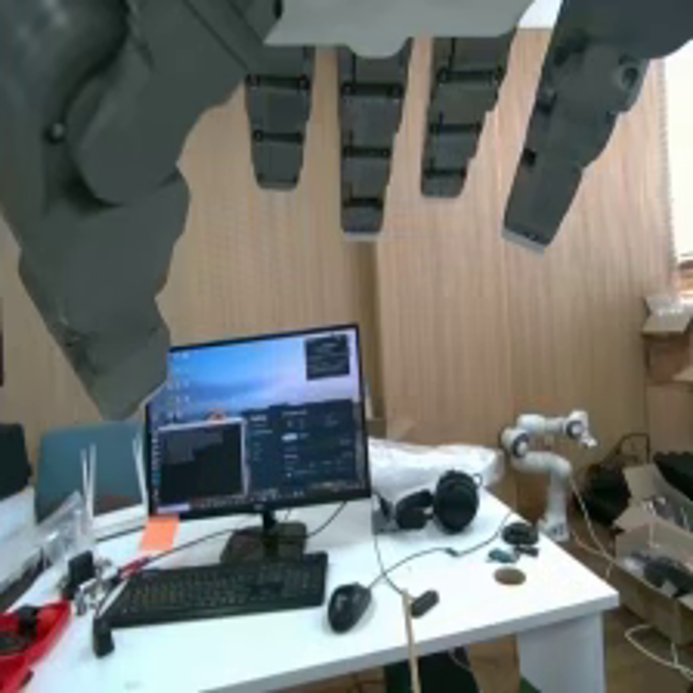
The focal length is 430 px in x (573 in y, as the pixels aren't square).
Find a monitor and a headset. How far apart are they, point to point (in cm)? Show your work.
Monitor: at (258, 425), depth ≈ 103.6 cm
Headset: at (453, 502), depth ≈ 100.8 cm
Gap across the image ≈ 48.9 cm
Depth gap = 103.6 - 100.8 = 2.8 cm
Distance = √(gap across the image² + depth gap²) = √(48.9² + 2.8²) = 49.0 cm
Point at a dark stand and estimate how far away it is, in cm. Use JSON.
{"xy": [273, 539], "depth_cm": 103.9}
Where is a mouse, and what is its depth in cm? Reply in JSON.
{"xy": [348, 601], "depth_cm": 74.8}
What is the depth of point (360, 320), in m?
2.854
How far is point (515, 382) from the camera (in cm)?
284.0
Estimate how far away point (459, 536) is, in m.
0.987
